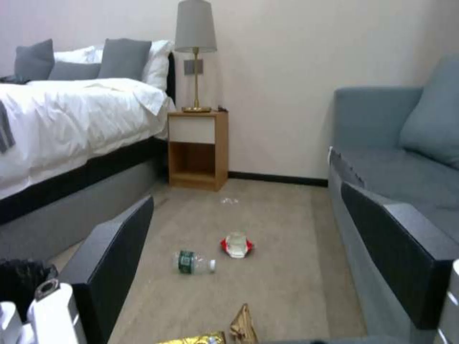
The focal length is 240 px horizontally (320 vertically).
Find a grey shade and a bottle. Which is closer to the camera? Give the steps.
Grey shade: pixel (195, 32), depth: about 162.0 cm
Bottle: pixel (190, 263), depth: about 93.6 cm
Compare the depths: 93.6 < 162.0
Closer to the camera: bottle
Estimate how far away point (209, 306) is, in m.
0.803
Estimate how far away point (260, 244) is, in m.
1.148
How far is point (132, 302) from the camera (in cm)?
81.7
